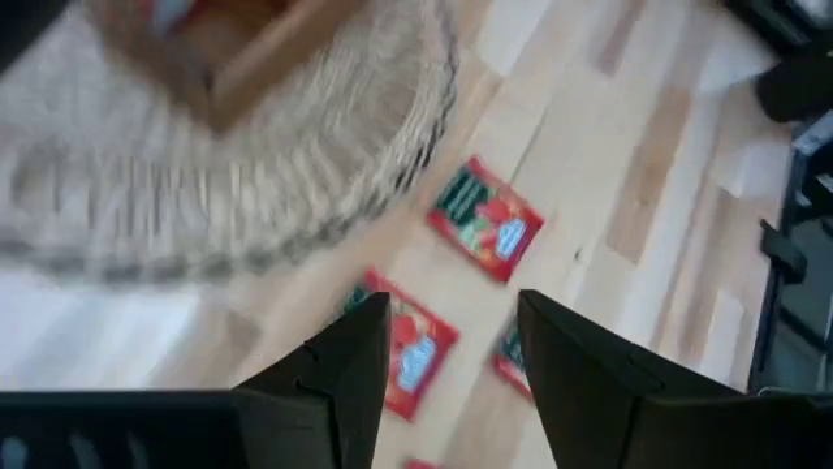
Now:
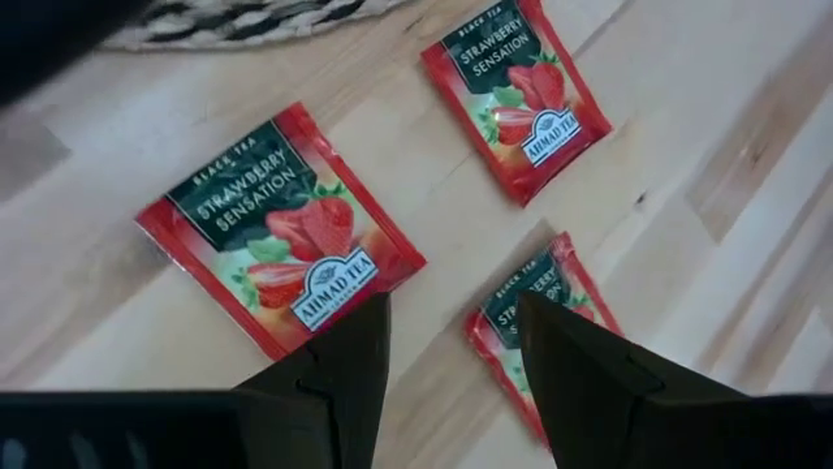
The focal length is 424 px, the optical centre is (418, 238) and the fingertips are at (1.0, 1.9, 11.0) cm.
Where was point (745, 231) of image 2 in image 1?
[652, 252]
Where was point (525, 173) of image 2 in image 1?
[501, 264]
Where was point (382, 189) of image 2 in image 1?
[424, 299]
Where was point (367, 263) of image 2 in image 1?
[428, 343]
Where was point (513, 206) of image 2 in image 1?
[500, 285]
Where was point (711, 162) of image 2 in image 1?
[615, 216]
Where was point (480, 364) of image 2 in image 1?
[509, 386]
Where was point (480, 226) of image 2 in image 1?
[485, 302]
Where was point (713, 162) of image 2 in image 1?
[617, 215]
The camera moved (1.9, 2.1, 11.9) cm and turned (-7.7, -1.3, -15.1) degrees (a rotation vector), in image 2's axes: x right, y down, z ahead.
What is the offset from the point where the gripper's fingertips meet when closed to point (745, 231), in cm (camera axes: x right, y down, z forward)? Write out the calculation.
In image 1: (652, 252)
Lens distortion: small
With the camera's turn undone = (652, 252) rotated by (7.7, 1.3, 15.1) degrees = (659, 258)
Parallax in x = 659 - 745 = -86 px
Pixels from centre = 659 - 418 = 241 px
Depth = (focal length * move right - pixels from centre * move ahead) / parallax = (424 * 1.9 - 241 * 11.9) / (-86) = (805.6 - 2867.9) / (-86) = -2062.3 / (-86) = 24.0 cm
Right of the camera ~ 18.8 cm
Down from the camera ~ -0.4 cm
From the fingertips = (right, down, depth) - fingertips = (18.8, -0.4, 24.0) - (1.0, 1.9, 11.0) = (17.8, -2.3, 13.0) cm
Between the fingers? no
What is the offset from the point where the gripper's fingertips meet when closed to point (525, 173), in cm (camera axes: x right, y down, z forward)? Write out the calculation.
In image 1: (501, 264)
Lens distortion: small
With the camera's turn undone = (501, 264) rotated by (7.7, 1.3, 15.1) degrees = (509, 230)
Parallax in y = 230 - 173 = 57 px
Pixels from centre = 230 - 238 = -8 px
Depth = (focal length * move down - pixels from centre * move ahead) / parallax = (424 * 2.1 - (-8) * 11.9) / 57 = (890.4 - (-95.2)) / 57 = 985.6 / 57 = 17.3 cm
Right of the camera = (x - centre x) * depth / focal length = (525 - 418) * 17.3 / 424 = 4.4 cm
Down from the camera = (y - centre y) * depth / focal length = (173 - 238) * 17.3 / 424 = -2.7 cm
From the fingertips = (right, down, depth) - fingertips = (4.4, -2.7, 17.3) - (1.0, 1.9, 11.0) = (3.4, -4.6, 6.3) cm
Between the fingers? no
